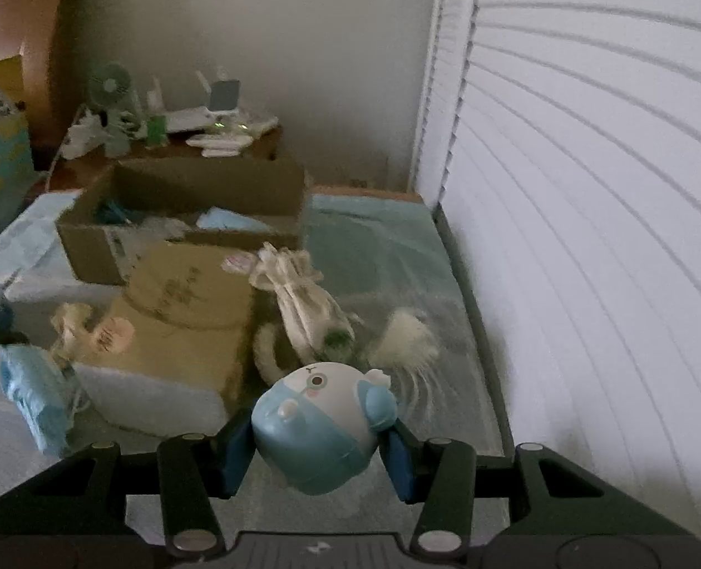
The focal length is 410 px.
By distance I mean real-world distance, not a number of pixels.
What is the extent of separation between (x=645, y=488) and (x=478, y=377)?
6.82 inches

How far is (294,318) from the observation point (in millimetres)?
242

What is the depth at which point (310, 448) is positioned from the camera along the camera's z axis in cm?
11.0

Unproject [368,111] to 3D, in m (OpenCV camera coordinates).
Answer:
(0.048, -0.426, 0.957)

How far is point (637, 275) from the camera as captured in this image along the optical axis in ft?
0.519

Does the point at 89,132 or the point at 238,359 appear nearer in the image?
the point at 238,359

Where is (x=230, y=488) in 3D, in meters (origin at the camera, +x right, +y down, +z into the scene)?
(-0.030, 0.052, 0.094)

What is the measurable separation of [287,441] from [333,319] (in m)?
0.140

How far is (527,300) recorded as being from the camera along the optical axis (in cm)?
27.7

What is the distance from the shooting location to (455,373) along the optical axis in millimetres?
291

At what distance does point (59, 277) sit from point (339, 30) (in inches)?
31.88

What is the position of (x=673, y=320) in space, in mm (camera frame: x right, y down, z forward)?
(132, 10, 130)

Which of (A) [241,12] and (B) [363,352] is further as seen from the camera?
(A) [241,12]

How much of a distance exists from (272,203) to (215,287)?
0.194 metres

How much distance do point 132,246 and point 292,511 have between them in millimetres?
247

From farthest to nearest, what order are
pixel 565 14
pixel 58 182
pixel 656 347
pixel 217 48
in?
pixel 217 48 → pixel 58 182 → pixel 565 14 → pixel 656 347

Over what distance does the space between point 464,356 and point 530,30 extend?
26.9 cm

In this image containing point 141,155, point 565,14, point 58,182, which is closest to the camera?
point 565,14

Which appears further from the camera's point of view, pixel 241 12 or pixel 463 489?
pixel 241 12

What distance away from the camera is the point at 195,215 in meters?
0.433

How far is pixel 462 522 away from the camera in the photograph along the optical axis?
59mm

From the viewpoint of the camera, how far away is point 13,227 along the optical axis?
16.51 inches

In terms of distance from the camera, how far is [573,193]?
0.724 ft
